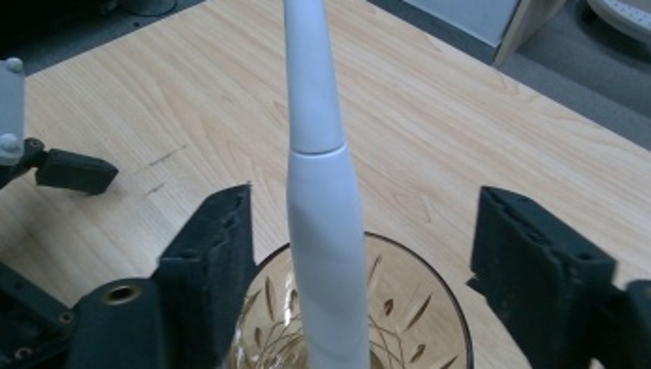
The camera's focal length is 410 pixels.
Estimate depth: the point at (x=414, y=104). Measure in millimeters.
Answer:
345 mm
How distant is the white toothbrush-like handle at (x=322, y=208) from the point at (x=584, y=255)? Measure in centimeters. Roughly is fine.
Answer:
7 cm
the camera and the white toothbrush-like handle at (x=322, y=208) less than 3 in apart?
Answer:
No
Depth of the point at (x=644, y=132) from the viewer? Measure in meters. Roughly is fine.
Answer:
1.18 m
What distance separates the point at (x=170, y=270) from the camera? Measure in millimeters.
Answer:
69 mm
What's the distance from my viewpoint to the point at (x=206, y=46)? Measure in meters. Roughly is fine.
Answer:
0.38 m
